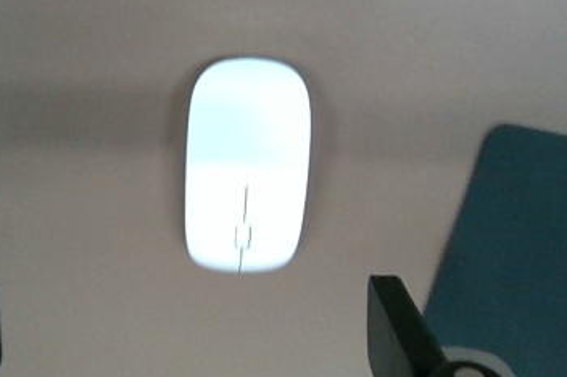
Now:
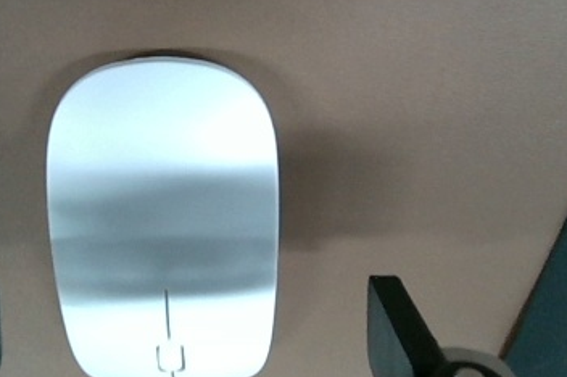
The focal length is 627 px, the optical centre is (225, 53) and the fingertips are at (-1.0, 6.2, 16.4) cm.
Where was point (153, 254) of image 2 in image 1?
[241, 163]
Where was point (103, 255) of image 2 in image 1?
[215, 161]
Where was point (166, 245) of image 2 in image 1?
[249, 160]
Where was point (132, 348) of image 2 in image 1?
[221, 228]
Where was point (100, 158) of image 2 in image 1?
[218, 108]
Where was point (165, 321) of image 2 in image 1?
[243, 206]
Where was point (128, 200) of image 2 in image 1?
[230, 132]
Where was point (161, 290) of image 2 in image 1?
[244, 185]
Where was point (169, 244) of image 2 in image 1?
[250, 159]
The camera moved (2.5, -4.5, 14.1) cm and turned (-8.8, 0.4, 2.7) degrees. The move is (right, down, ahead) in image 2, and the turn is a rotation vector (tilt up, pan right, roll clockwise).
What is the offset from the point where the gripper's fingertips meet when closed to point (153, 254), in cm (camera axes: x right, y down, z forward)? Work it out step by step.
In image 1: (241, 163)
Lens distortion: small
With the camera's turn undone = (241, 163) rotated by (8.8, -0.4, -2.7) degrees = (239, 65)
Shift in y = 65 - 254 = -189 px
Pixels from centre = 65 - 53 = 12 px
Depth = (focal length * move down - pixels from centre * move ahead) / shift = (627 * (-4.5) - 12 * 14.1) / (-189) = (-2821.5 - 169.2) / (-189) = -2990.7 / (-189) = 15.8 cm
Right of the camera = (x - centre x) * depth / focal length = (153 - 225) * 15.8 / 627 = -1.8 cm
Down from the camera = (y - centre y) * depth / focal length = (254 - 53) * 15.8 / 627 = 5.1 cm
Offset = (right, down, depth) - fingertips = (-1.8, 5.1, 15.8) - (-1.0, 6.2, 16.4) = (-0.8, -1.1, -0.6) cm
Is that point where the fingertips would close? maybe
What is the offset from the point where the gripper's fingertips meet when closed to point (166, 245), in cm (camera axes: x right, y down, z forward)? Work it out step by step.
In image 1: (249, 160)
Lens distortion: small
With the camera's turn undone = (249, 160) rotated by (8.8, -0.4, -2.7) degrees = (247, 62)
Shift in y = 62 - 245 = -183 px
Pixels from centre = 62 - 53 = 9 px
Depth = (focal length * move down - pixels from centre * move ahead) / shift = (627 * (-4.5) - 9 * 14.1) / (-183) = (-2821.5 - 126.9) / (-183) = -2948.4 / (-183) = 16.1 cm
Right of the camera = (x - centre x) * depth / focal length = (166 - 225) * 16.1 / 627 = -1.5 cm
Down from the camera = (y - centre y) * depth / focal length = (245 - 53) * 16.1 / 627 = 4.9 cm
Offset = (right, down, depth) - fingertips = (-1.5, 4.9, 16.1) - (-1.0, 6.2, 16.4) = (-0.5, -1.3, -0.3) cm
Is that point where the fingertips would close? maybe
